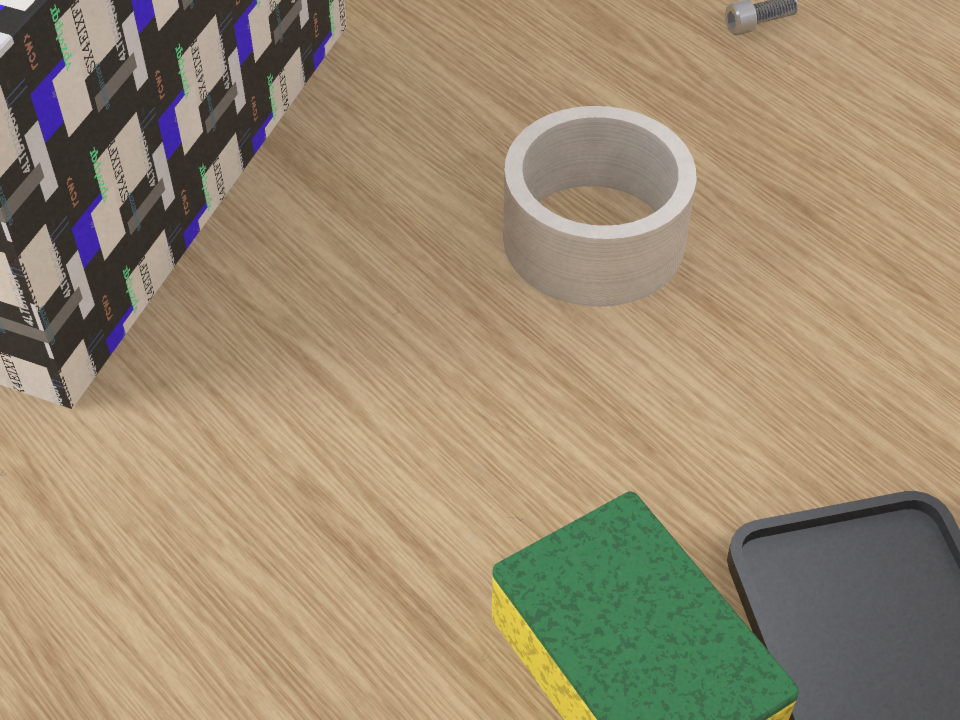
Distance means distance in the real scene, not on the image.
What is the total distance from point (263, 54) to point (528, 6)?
18.6cm

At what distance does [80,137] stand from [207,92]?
0.359ft

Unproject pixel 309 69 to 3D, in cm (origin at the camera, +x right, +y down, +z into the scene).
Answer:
(-9.6, -16.3, 81.5)

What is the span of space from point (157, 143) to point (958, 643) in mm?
416

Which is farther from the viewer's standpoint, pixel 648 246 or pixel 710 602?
pixel 648 246

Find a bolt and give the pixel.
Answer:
(756, 14)

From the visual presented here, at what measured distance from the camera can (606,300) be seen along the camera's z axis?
70.9 cm

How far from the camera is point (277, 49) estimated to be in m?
0.77

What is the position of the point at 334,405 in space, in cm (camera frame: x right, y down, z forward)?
(-6.8, 2.1, 67.4)

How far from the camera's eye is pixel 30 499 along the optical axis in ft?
2.10

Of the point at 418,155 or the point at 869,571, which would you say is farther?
the point at 418,155

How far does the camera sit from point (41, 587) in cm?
61.3

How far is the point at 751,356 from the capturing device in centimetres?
69.3

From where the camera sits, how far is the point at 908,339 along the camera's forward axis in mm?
700

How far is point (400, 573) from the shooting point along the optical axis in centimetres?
61.7

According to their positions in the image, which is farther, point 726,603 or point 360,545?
point 360,545

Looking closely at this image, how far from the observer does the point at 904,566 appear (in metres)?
0.62
